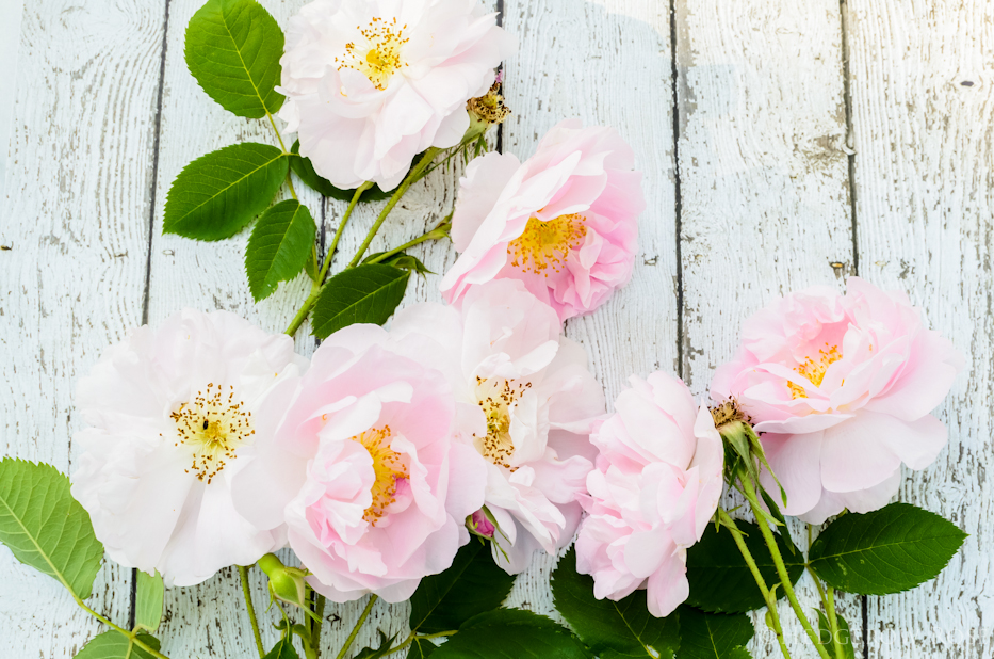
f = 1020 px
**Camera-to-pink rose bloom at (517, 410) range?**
Approximately 0.299 m

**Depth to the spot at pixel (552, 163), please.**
Approximately 0.299 m

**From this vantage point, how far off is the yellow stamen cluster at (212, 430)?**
Approximately 0.292 m

